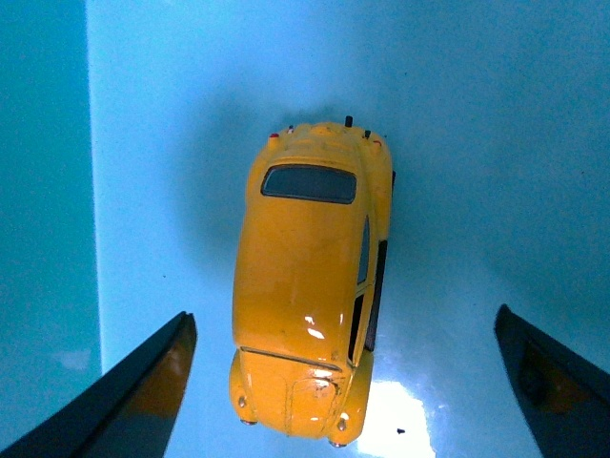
From the jaws, how far left or right is the toy at x=310, y=287? Something like 0.8 centimeters to the left.
Give me the depth of the toy at x=310, y=287. 9.3 centimeters from the camera.
